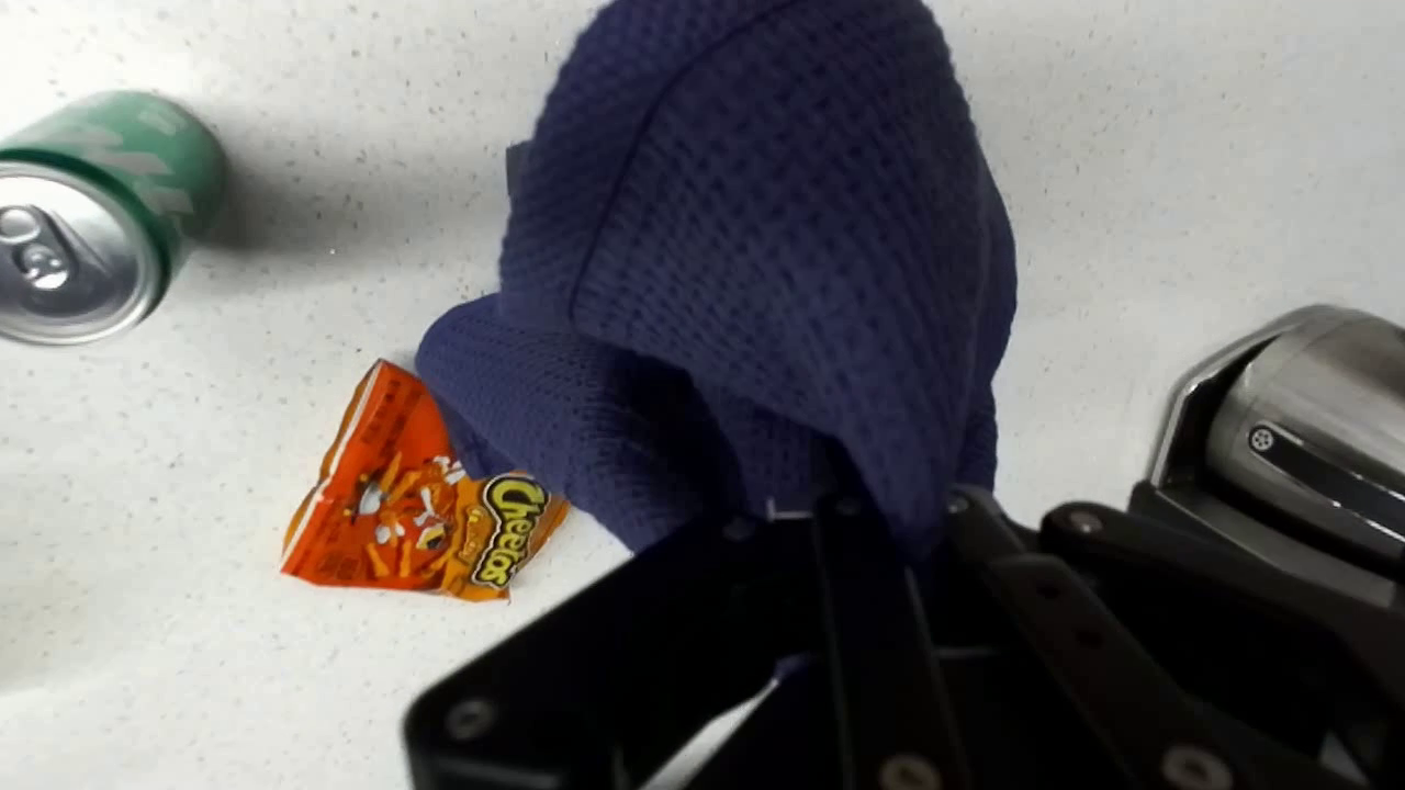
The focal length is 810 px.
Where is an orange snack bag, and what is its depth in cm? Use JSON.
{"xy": [402, 525], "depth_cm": 36.0}
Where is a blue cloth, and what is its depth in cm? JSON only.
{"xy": [802, 201], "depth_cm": 11.4}
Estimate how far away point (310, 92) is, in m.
0.303
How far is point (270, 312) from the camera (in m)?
0.339
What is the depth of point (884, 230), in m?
0.114
